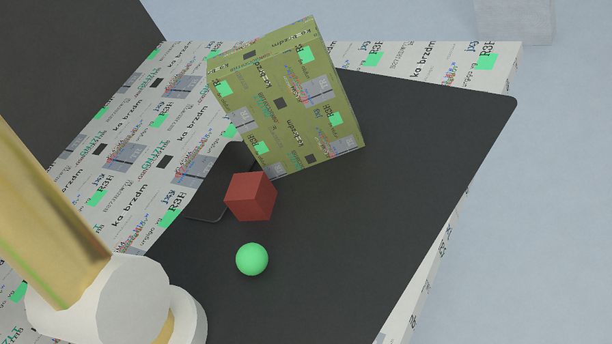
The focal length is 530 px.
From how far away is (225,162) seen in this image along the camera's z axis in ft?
2.86

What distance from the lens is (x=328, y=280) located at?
0.66 metres

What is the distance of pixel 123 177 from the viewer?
970mm

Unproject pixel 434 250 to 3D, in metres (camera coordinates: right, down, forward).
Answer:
(0.154, 0.094, 0.633)

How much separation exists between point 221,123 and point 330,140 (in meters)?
0.27

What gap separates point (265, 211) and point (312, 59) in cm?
22.5

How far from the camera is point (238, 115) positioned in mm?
717

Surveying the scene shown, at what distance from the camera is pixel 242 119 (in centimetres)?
72.4

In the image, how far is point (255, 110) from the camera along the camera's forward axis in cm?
71.6

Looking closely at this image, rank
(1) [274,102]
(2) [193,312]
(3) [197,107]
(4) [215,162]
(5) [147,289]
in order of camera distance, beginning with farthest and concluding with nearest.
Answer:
(3) [197,107] > (4) [215,162] > (1) [274,102] > (2) [193,312] > (5) [147,289]

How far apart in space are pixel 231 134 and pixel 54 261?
1.505ft

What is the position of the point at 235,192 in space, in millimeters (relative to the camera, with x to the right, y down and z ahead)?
(-99, 30, 750)

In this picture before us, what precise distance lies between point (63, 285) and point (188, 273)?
0.782 ft

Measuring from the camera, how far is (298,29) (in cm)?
67.8

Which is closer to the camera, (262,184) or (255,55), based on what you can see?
(255,55)

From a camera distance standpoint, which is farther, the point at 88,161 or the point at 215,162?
the point at 88,161

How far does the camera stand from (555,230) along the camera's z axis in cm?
161.8
